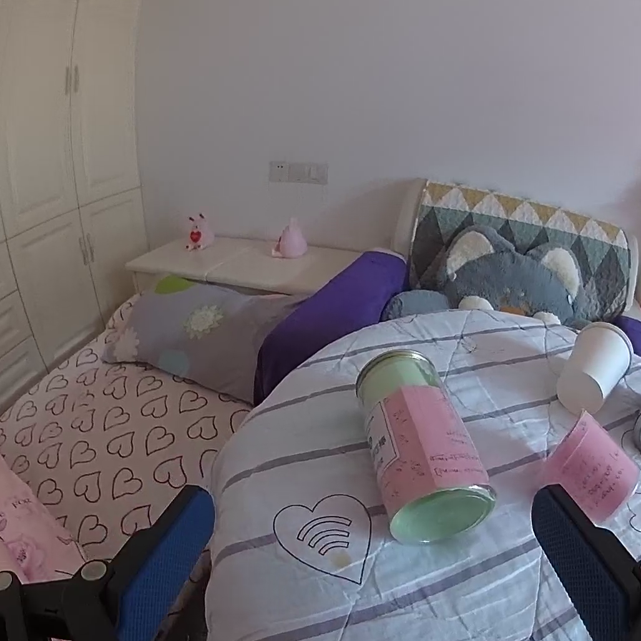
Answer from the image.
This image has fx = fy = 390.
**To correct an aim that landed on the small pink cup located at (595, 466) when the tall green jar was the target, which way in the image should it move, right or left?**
left

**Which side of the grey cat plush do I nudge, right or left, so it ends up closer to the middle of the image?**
right

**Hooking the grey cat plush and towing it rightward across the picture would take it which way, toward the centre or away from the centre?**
away from the centre

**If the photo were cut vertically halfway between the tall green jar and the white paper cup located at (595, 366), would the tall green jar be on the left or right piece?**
left

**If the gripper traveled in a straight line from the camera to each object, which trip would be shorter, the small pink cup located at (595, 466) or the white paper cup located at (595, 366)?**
the small pink cup

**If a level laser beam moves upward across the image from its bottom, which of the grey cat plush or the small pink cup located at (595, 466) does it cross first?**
the small pink cup

